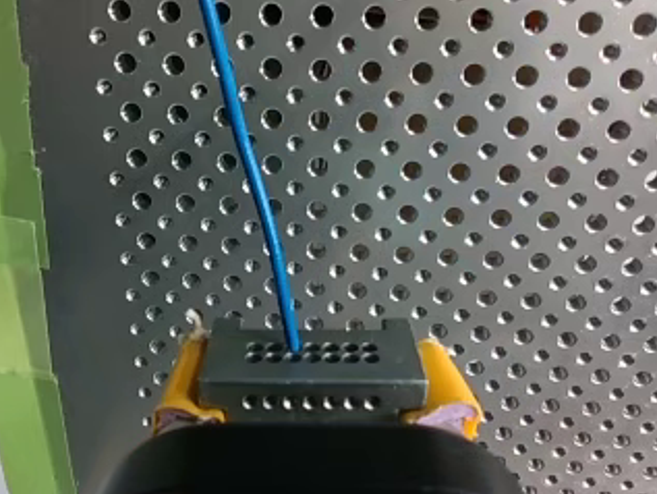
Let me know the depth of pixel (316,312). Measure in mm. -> Around 302 mm.
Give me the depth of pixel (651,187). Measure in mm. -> That's 269 mm.
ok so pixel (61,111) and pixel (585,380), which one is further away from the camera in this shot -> Pixel (585,380) is the farther one.
